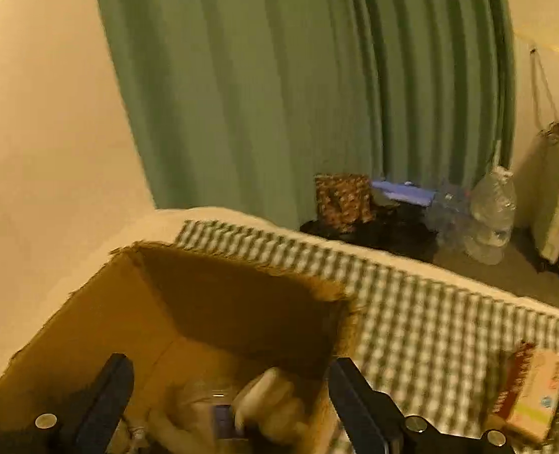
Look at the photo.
- I need to know if the surface at [268, 89] is closer than 0.67 m to the camera.
- nope
- Please give distance of the surface at [284, 411] from the checked cloth seen at [424, 341].
- 0.182 m
- How far back from the lens is the checked cloth seen at [424, 341]?
- 0.297 m
- Please determine how far apart the surface at [8, 205] and the surface at [180, 301] are.
- 0.323 m
- What is the Euclidean distance between the surface at [131, 225] and the surface at [268, 89]?
- 0.621 m
- How far is the surface at [420, 349] from where the picture was taken?
- 0.290 m
- I'd like the distance from the camera to the surface at [284, 411].
- 0.204 m
- The surface at [53, 252] and the surface at [420, 349]: distance?
- 0.543 m
